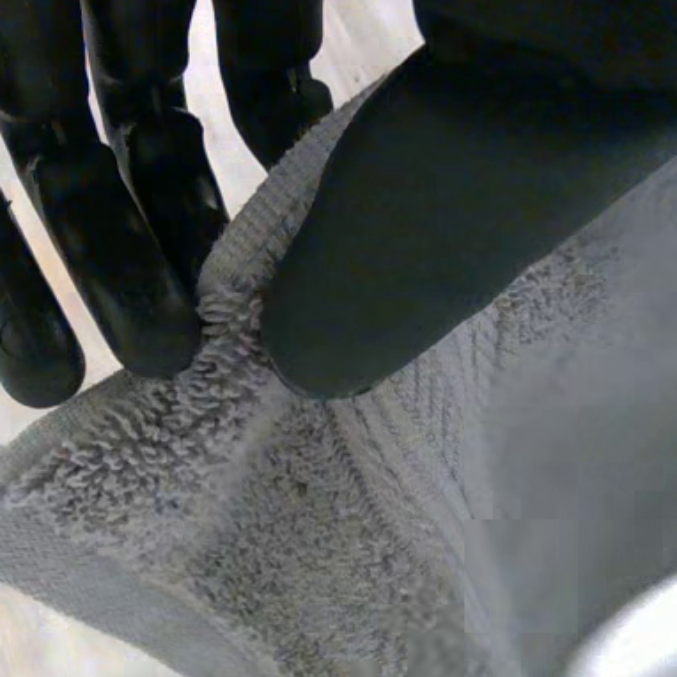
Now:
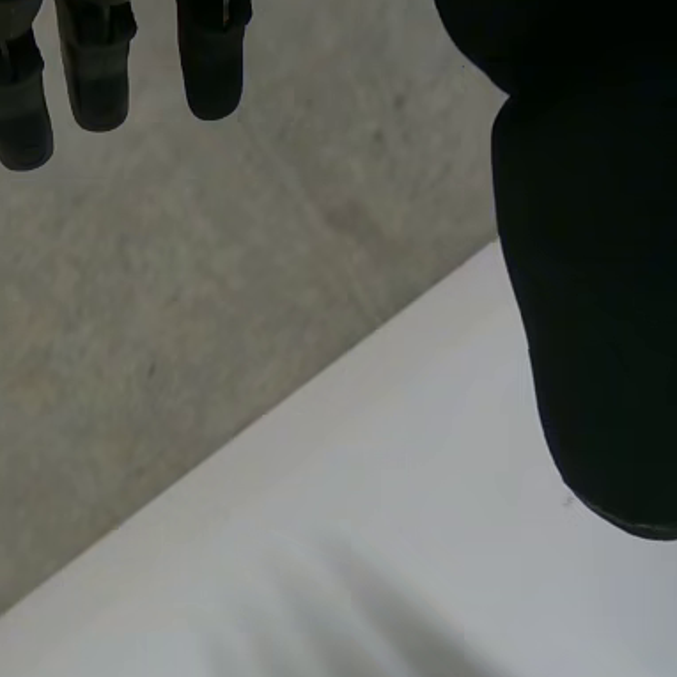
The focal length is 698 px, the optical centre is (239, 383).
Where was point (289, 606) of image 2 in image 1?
out of view
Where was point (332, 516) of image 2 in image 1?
out of view
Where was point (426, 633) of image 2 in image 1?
out of view
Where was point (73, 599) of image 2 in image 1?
out of view
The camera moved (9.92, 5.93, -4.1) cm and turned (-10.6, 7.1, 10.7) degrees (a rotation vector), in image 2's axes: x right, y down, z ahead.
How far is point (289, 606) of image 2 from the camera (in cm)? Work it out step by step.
Same point in image 1: out of view, so can't triangulate
Estimated depth ≈ 35.4 cm
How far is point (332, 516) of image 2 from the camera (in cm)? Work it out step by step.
Same point in image 1: out of view, so can't triangulate
Estimated depth ≈ 40.8 cm
